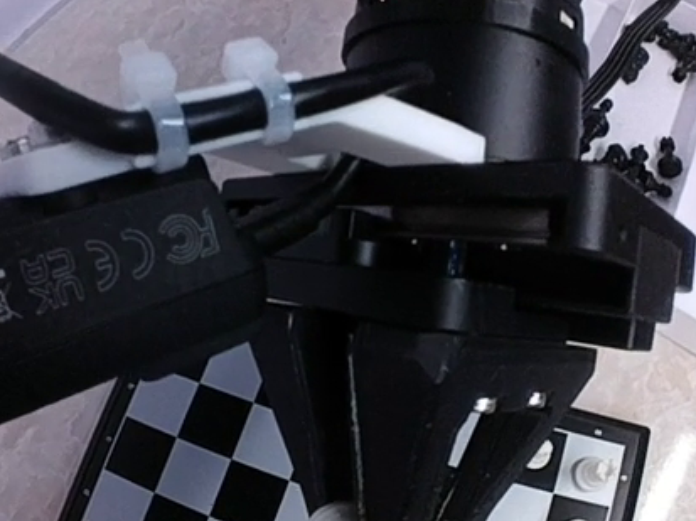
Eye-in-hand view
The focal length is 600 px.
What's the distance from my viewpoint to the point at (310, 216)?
About 0.098 m.
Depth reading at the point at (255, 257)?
About 0.079 m.
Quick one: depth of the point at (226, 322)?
About 0.076 m.
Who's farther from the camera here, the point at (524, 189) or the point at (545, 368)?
The point at (545, 368).
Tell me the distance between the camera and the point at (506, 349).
About 0.101 m.
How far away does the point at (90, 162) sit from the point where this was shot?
About 0.065 m.
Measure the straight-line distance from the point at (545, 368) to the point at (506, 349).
About 0.017 m.
